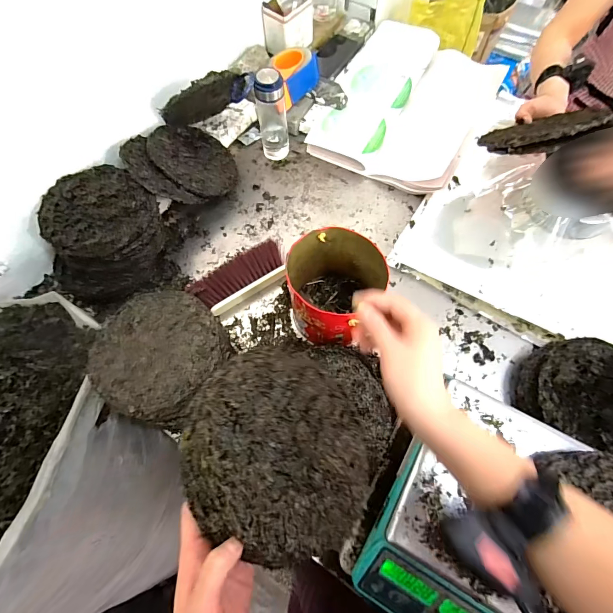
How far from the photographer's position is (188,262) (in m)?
0.778

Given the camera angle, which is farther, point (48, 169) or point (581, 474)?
point (48, 169)

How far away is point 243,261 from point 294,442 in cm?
45.8

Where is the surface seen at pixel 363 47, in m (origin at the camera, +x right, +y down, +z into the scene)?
(0.162, -0.740, 0.981)

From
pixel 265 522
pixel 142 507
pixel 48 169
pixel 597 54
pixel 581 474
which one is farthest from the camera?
pixel 597 54

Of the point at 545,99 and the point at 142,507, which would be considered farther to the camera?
the point at 545,99

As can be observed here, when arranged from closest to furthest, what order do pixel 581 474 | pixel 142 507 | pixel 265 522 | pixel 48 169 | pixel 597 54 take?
pixel 265 522 < pixel 581 474 < pixel 142 507 < pixel 48 169 < pixel 597 54

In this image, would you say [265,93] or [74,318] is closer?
[74,318]

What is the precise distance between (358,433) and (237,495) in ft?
0.564

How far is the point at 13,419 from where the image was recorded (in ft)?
1.728

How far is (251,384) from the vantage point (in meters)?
0.348

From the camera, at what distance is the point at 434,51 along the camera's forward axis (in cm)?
99.4

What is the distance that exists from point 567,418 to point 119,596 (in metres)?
0.936

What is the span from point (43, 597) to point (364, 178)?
96.9 centimetres

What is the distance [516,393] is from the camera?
25.58 inches

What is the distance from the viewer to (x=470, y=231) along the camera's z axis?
2.529 ft

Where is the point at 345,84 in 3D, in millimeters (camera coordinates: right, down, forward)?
(107, -606, 939)

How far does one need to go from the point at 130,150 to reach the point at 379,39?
0.777 m

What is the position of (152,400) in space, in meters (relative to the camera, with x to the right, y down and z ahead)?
(-0.222, 0.134, 0.495)

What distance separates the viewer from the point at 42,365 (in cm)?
56.8

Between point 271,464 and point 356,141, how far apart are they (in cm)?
79.6

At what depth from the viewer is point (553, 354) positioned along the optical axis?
61.9cm

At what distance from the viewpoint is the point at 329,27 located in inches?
40.63
